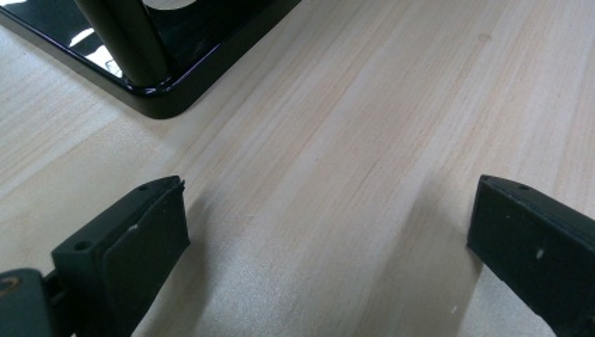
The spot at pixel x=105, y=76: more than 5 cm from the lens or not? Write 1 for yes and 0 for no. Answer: 1
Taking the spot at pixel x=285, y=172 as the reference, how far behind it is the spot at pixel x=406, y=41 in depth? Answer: 3 cm
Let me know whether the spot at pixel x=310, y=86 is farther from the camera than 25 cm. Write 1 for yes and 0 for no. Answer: 0
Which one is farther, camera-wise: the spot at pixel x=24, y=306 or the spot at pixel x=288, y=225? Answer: The spot at pixel x=288, y=225
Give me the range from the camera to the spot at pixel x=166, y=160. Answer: 11 cm
